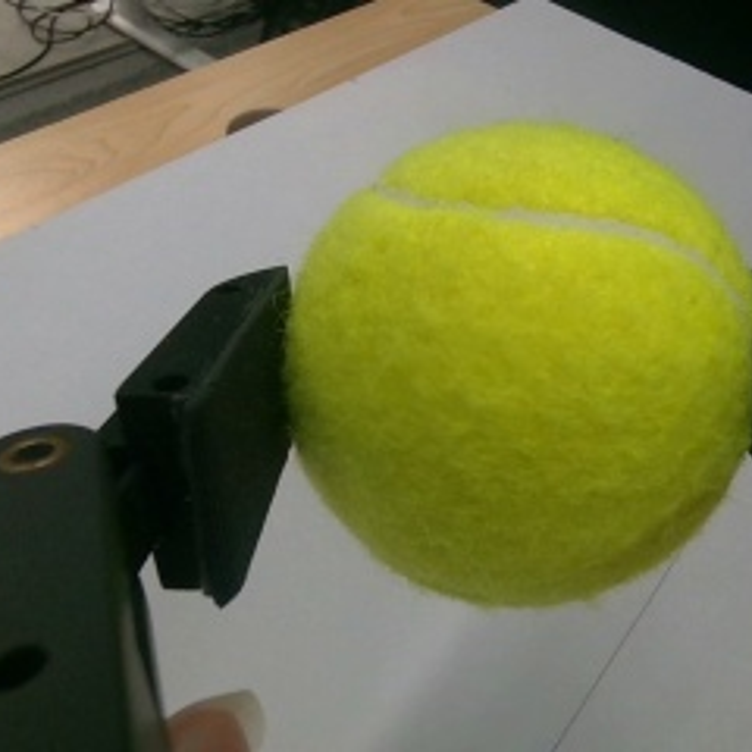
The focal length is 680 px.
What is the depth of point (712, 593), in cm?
22.9
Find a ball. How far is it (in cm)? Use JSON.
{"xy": [524, 380], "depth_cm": 8.1}
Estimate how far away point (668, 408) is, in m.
0.084
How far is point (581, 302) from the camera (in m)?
0.081
